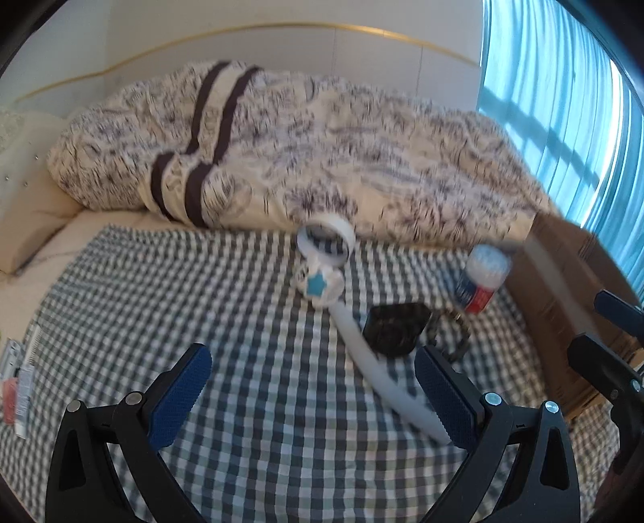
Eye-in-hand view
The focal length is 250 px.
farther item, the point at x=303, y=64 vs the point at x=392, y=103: The point at x=303, y=64
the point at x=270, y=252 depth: 37.5 centimetres
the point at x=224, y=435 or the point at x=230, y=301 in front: The point at x=224, y=435
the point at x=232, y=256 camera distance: 36.4 centimetres
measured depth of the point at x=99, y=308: 25.8 centimetres
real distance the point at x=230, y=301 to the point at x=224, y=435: 16.8 centimetres
